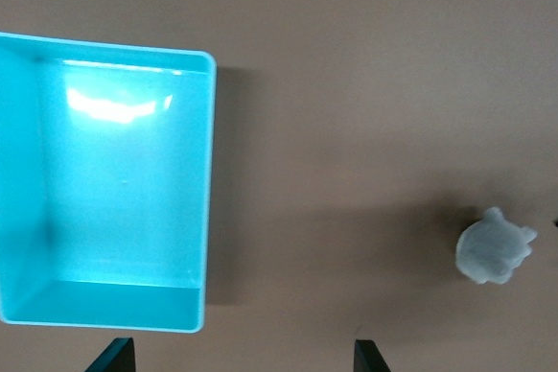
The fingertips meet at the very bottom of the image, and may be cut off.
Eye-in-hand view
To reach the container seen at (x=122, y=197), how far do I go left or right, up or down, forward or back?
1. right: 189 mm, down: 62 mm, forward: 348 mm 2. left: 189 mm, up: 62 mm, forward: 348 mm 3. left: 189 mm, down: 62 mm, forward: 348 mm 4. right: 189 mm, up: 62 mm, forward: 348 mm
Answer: 2. left: 189 mm, up: 62 mm, forward: 348 mm
